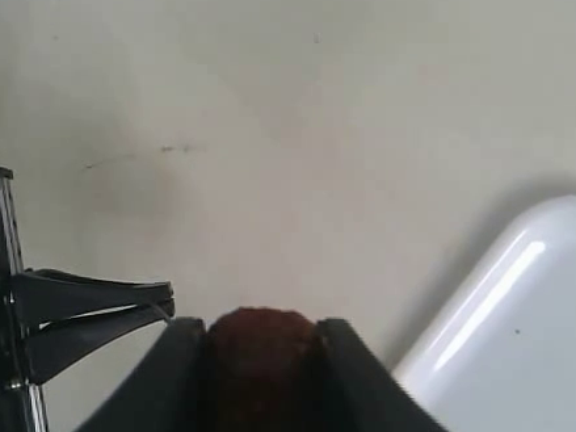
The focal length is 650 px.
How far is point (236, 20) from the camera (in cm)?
46.2
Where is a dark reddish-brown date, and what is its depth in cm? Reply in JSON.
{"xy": [259, 395], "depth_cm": 10.1}
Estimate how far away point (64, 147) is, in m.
0.612
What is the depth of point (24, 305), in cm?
28.0
